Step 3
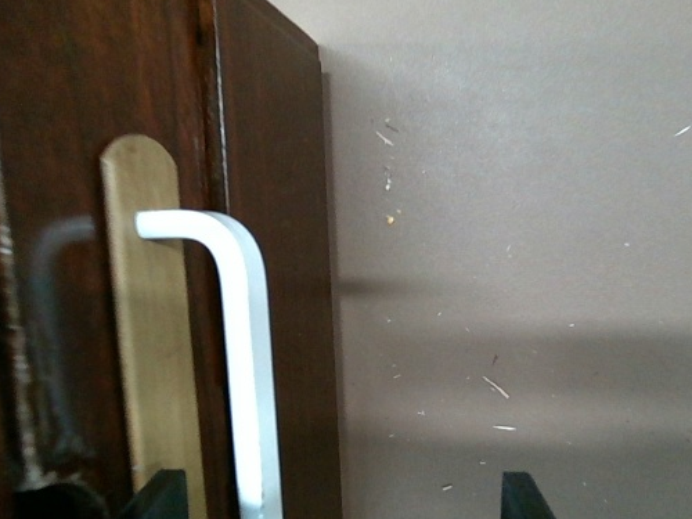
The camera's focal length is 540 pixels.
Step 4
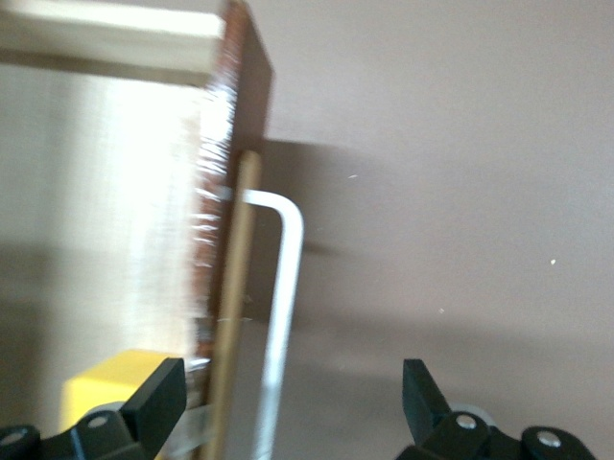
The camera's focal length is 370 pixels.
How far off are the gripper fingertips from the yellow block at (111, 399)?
96 millimetres
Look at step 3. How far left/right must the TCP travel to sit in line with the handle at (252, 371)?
21 millimetres left
